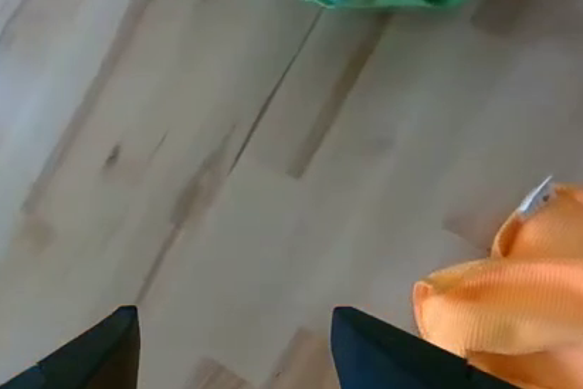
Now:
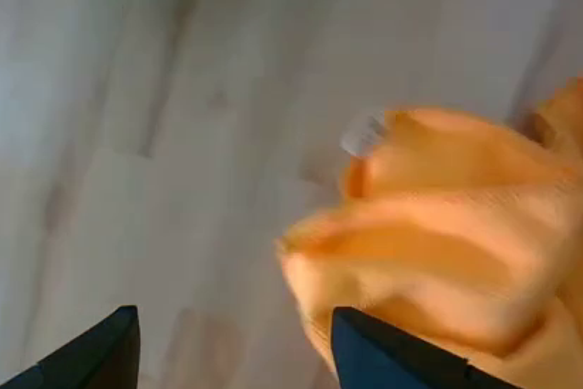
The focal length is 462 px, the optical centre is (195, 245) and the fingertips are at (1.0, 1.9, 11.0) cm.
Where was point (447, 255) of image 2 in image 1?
out of view
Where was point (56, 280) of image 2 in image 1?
[170, 273]
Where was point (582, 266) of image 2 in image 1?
out of view
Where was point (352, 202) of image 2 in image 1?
[501, 258]
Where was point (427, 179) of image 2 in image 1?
[582, 250]
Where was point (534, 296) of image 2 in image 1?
out of view
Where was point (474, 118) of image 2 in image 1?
out of view
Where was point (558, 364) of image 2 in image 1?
out of view
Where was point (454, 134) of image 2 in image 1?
out of view
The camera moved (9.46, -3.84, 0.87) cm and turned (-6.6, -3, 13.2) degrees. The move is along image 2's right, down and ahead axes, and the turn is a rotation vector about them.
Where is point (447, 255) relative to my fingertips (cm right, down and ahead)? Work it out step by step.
In image 1: out of view, so can't triangulate
Depth ≈ 19.2 cm
Right of the camera = (x - centre x) * depth / focal length = (447 - 195) * 19.2 / 462 = 10.5 cm
Down from the camera = (y - centre y) * depth / focal length = (255 - 245) * 19.2 / 462 = 0.4 cm
From the fingertips = (right, down, depth) - fingertips = (10.5, 0.4, 19.2) - (1.0, 1.9, 11.0) = (9.5, -1.5, 8.2) cm
Would the fingertips close on that exact spot? no
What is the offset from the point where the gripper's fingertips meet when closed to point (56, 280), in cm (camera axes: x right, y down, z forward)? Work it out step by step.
In image 1: (170, 273)
Lens distortion: small
Corrected for the turn = (170, 273) rotated by (6.6, 3, -13.2) degrees = (195, 222)
Parallax in x = 195 - 56 = 139 px
Pixels from centre = 195 - 195 = 0 px
Depth = (focal length * move right - pixels from centre * move ahead) / parallax = (462 * 9.46 - 0 * 0.87) / 139 = (4370.52 - 0) / 139 = 4370.52 / 139 = 31.4 cm
Right of the camera = (x - centre x) * depth / focal length = (56 - 195) * 31.4 / 462 = -9.4 cm
Down from the camera = (y - centre y) * depth / focal length = (280 - 245) * 31.4 / 462 = 2.4 cm
From the fingertips = (right, down, depth) - fingertips = (-9.4, 2.4, 31.4) - (1.0, 1.9, 11.0) = (-10.4, 0.5, 20.4) cm
Would the fingertips close on that exact spot? no
